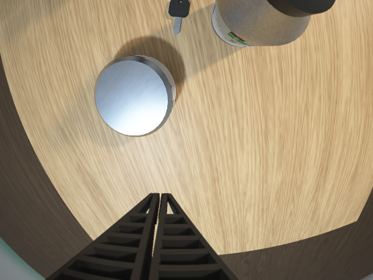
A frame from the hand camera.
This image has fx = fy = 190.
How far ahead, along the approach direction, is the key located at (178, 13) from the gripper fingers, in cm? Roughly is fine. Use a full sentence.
The key located at (178, 13) lies ahead of the gripper tips, along the gripper axis, by 12 centimeters.
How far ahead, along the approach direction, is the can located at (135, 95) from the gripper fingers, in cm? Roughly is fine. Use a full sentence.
The can located at (135, 95) lies ahead of the gripper tips, along the gripper axis, by 10 centimeters.
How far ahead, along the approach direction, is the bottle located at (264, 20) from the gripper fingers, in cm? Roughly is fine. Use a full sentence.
The bottle located at (264, 20) lies ahead of the gripper tips, along the gripper axis, by 1 centimeter.
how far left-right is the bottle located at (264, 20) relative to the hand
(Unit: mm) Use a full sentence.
In the left-right direction, the bottle located at (264, 20) is displaced from the claw by 49 millimeters to the right.
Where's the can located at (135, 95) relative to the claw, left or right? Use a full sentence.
From the hand's current position, the can located at (135, 95) is to the left.
